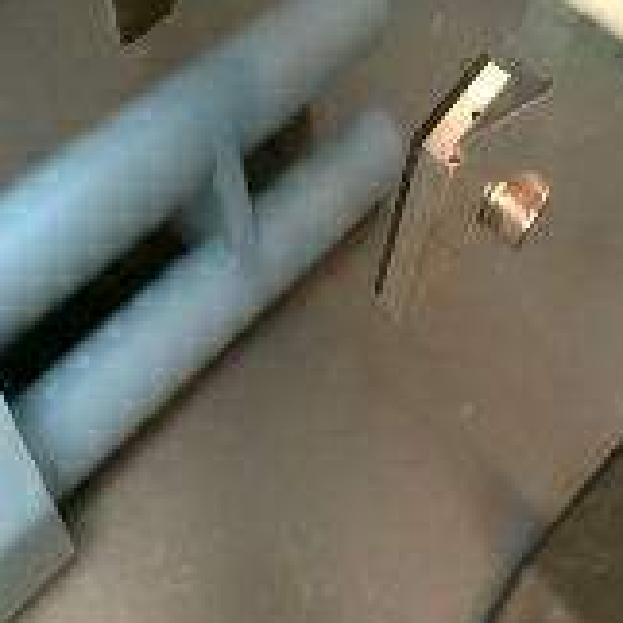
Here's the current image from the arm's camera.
the spot at pixel (148, 203) or the spot at pixel (207, 543) nearer to camera
The spot at pixel (148, 203).
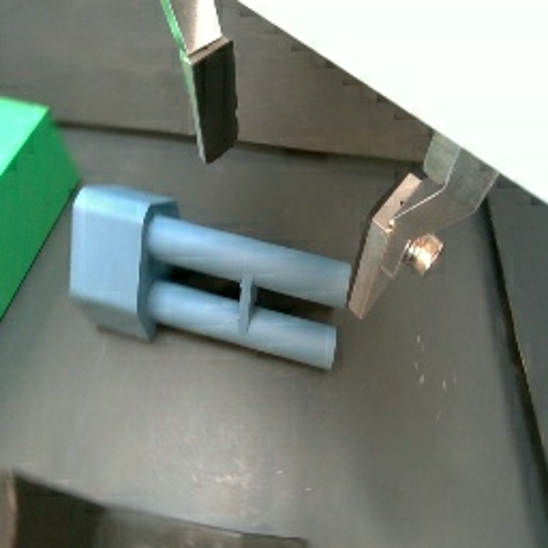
the spot at pixel (61, 416) or the spot at pixel (46, 56) nearer to camera
The spot at pixel (61, 416).
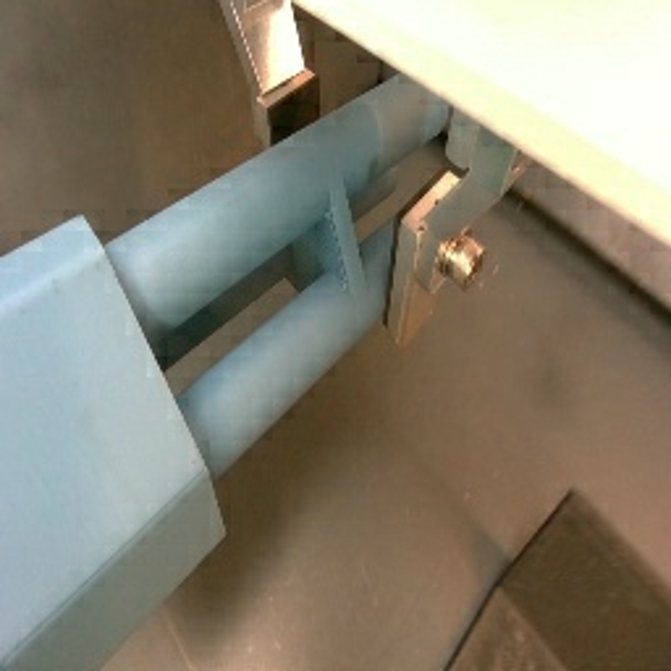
the spot at pixel (145, 203) or the spot at pixel (331, 98) nearer to camera
The spot at pixel (145, 203).
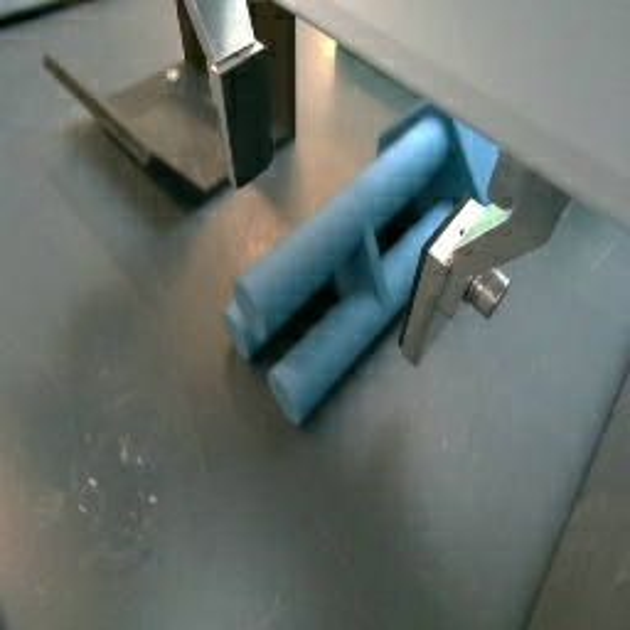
the spot at pixel (579, 94) or the spot at pixel (47, 134) nearer to camera
The spot at pixel (579, 94).
